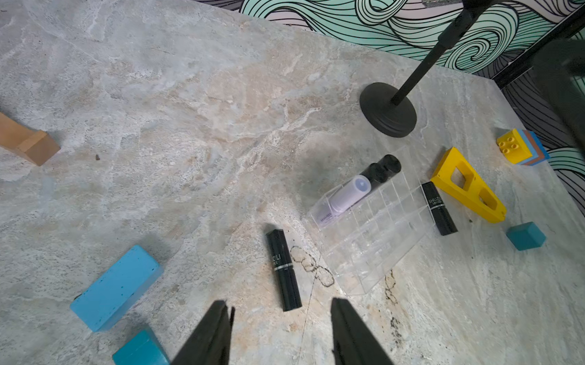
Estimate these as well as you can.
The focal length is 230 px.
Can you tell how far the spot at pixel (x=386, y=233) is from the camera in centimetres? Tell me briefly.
The distance from the camera to the spot at pixel (x=386, y=233) is 32.0 cm.
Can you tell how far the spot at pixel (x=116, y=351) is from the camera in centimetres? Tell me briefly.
The distance from the camera to the spot at pixel (x=116, y=351) is 18.1 cm.
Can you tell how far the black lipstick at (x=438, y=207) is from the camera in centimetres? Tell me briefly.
The distance from the camera to the black lipstick at (x=438, y=207) is 35.3 cm.
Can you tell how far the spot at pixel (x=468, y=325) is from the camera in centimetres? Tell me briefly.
The distance from the camera to the spot at pixel (x=468, y=325) is 30.4 cm.
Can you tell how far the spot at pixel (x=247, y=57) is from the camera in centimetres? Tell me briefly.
The distance from the camera to the spot at pixel (x=247, y=57) is 38.0 cm.
